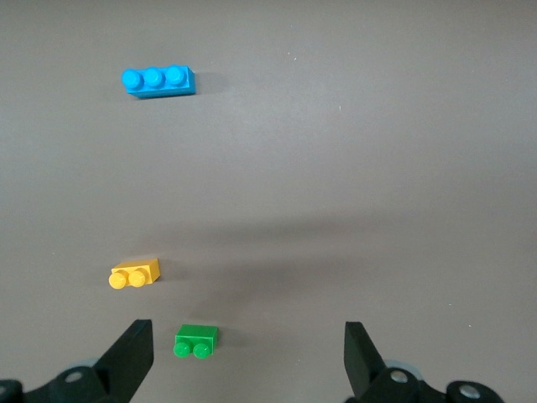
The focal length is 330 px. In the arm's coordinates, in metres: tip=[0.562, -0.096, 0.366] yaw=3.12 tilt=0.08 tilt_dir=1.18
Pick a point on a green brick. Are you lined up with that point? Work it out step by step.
Green brick: at (197, 340)
Where the gripper would land: (271, 205)
Error right in the picture ≈ -0.123 m
Error up in the picture ≈ -0.213 m
Picture right, in the arm's axes = (cos(yaw), sin(yaw)) = (cos(3.12), sin(3.12)) = (-1.000, 0.022)
Picture up, in the arm's axes = (-sin(yaw), cos(yaw)) = (-0.022, -1.000)
Move = error right * picture right + error up * picture up = -0.123 * (-1.000, 0.022) + (-0.213) * (-0.022, -1.000) = (0.128, 0.210) m
New position = tip + move = (0.562, -0.096) + (0.128, 0.210) = (0.690, 0.114) m
Distance to move = sqrt(0.128^2 + 0.210^2) = 0.246 m
Lined up (within 0.02 m)? 0.246 >= 0.02, so no
